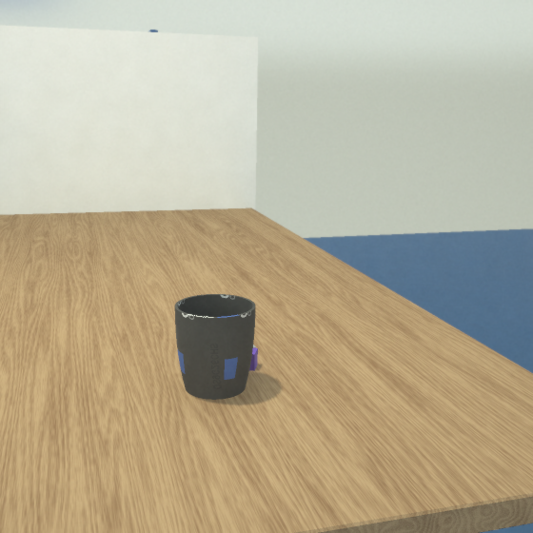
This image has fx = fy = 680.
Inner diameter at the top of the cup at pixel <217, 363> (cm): 8.4
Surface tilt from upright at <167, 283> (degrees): 90
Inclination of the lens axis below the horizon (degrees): 14
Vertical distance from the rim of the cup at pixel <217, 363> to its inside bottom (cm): 9.3
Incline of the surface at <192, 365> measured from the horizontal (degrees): 82
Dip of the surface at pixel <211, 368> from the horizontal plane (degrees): 83
